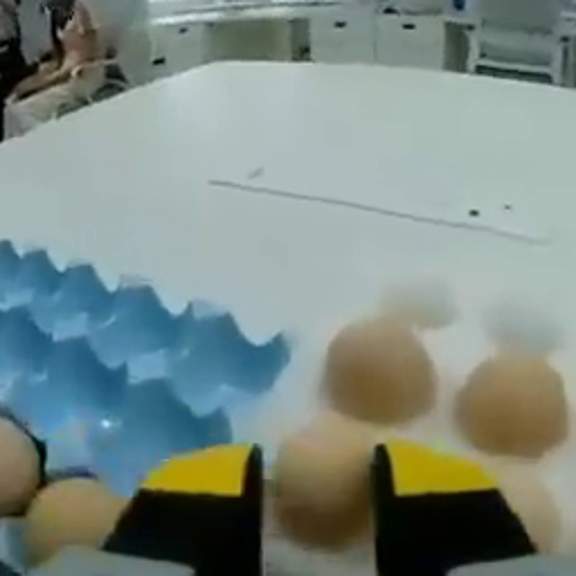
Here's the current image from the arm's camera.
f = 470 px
The width of the brown egg at column 381, row 379 is 1.5 inches.
The Euclidean distance from the brown egg at column 381, row 379 to the egg tray at column 120, row 379 measures 4.2 inches.
